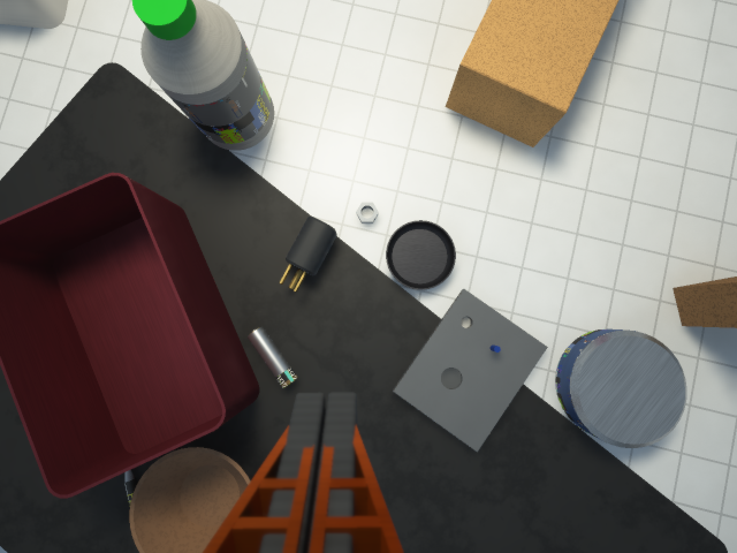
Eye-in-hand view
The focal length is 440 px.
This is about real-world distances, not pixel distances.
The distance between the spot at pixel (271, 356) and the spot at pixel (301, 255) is 83 millimeters.
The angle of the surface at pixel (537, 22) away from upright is 90 degrees.
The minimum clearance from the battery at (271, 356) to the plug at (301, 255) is 38 millimeters.
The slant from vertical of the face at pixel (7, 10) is 0 degrees.
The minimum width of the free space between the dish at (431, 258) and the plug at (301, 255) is 41 millimeters.
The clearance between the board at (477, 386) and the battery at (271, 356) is 76 millimeters.
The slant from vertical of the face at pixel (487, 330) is 90 degrees.
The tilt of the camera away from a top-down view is 5 degrees.
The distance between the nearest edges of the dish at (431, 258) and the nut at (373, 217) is 19 millimeters.
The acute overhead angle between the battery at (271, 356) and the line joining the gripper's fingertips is 55 degrees.
